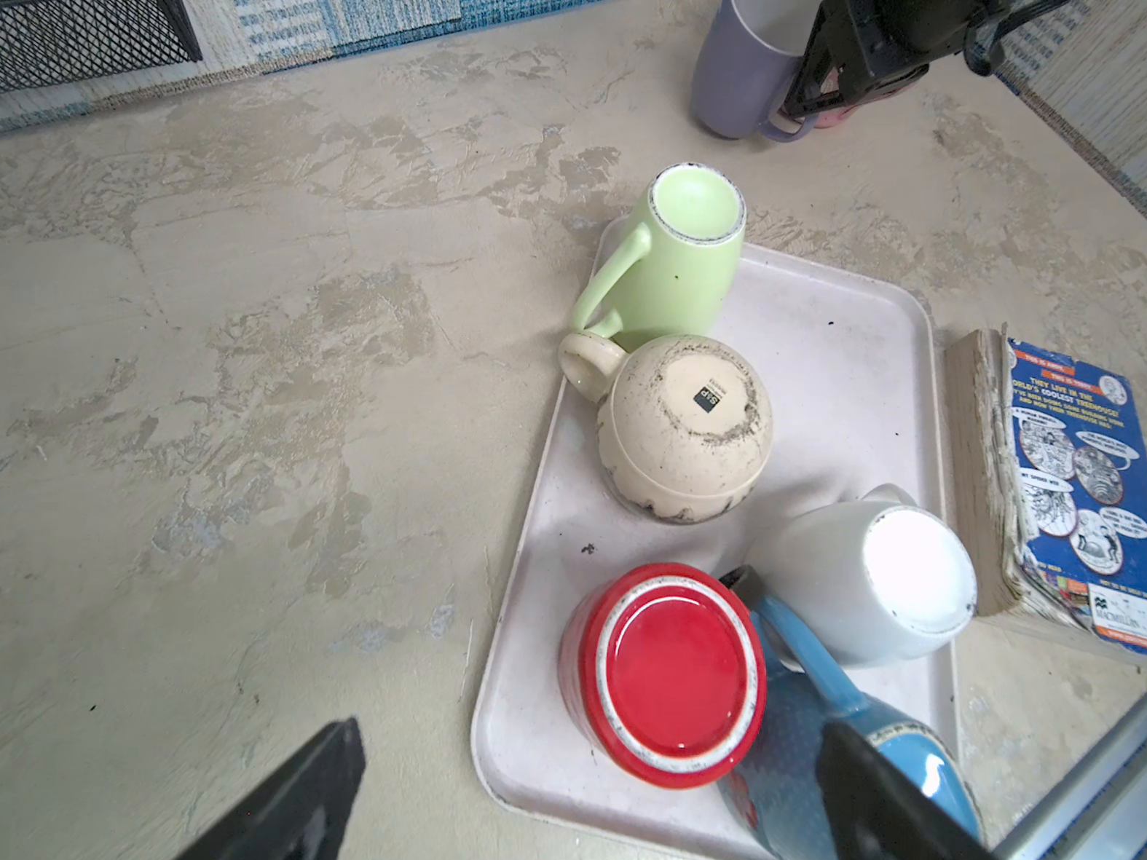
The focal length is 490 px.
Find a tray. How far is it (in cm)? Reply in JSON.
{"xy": [833, 335], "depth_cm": 38.6}
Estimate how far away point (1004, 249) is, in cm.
44.9
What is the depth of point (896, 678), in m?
0.29
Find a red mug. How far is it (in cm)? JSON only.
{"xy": [663, 681], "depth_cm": 20.4}
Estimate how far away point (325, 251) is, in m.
0.37
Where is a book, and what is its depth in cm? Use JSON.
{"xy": [1062, 529], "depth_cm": 31.4}
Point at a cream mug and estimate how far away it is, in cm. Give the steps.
Location: (678, 395)
Endpoints: (648, 342), (720, 513)
Apparent size = sqrt((720 - 648)^2 + (513 - 342)^2) = 186 px
Physical size ≈ 9.3 cm
Distance from the camera = focal length * physical size / apparent size = 490 * 9.3 / 186 = 24.5 cm
